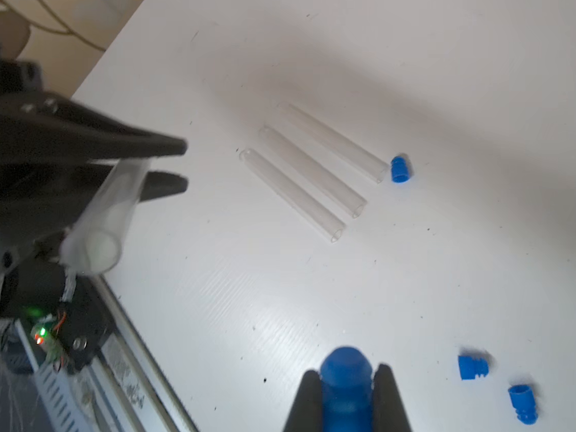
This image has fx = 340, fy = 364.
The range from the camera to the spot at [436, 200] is 11 inches.
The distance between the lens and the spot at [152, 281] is 17 inches.
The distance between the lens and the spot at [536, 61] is 11 inches.
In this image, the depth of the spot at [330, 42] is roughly 15 inches.
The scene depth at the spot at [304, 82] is 15 inches.
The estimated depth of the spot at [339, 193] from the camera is 13 inches.
